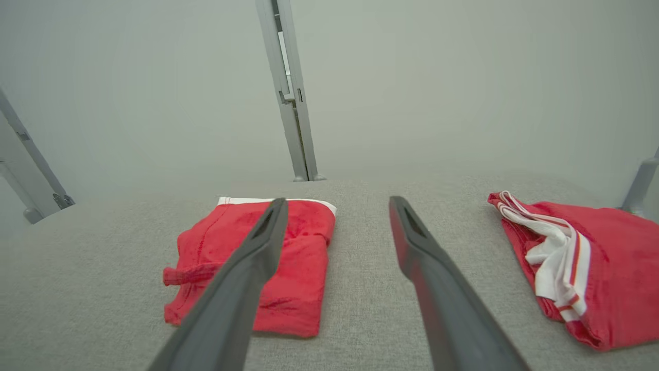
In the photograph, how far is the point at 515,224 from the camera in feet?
0.960

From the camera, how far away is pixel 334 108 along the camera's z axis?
2.309 feet

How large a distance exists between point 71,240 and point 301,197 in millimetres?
390

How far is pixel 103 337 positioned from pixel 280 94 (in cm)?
61.8

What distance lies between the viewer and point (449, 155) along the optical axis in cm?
72.1

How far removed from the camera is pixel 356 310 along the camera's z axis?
9.15 inches

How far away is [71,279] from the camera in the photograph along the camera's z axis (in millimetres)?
319

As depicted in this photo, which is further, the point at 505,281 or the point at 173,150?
the point at 173,150

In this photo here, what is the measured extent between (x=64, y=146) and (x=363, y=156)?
42.64 inches

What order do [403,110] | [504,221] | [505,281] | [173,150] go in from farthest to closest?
1. [173,150]
2. [403,110]
3. [504,221]
4. [505,281]

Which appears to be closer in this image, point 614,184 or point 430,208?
point 430,208

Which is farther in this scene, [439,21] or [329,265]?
[439,21]

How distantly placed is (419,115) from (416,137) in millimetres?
60

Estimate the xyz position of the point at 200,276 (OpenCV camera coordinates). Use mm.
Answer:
(-120, 87, 238)

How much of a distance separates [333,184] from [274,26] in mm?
447

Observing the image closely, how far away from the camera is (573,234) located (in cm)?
21.4

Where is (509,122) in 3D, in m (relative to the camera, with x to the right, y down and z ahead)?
(0.474, -0.160, 0.657)

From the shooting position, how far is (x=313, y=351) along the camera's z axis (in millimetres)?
207

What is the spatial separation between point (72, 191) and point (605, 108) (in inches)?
70.79

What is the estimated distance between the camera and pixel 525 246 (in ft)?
0.843

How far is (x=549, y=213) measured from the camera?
0.940ft

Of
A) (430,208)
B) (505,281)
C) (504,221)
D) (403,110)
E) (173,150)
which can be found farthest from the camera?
(173,150)

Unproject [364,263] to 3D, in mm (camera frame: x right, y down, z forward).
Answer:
(40, 86, 279)
